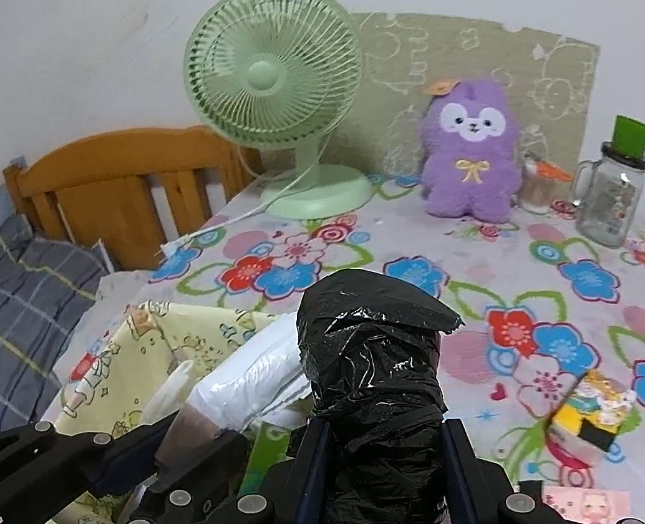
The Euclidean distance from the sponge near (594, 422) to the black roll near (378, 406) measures 21.8 centimeters.
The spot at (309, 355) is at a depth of 12.4 centimeters.
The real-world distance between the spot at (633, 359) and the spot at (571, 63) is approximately 45.1 centimeters.
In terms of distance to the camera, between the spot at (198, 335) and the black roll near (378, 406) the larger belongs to the spot at (198, 335).
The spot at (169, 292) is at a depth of 43.6 centimeters.
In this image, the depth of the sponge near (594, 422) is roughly 20.9 centimeters.
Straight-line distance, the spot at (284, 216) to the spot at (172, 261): 16.9 centimeters.
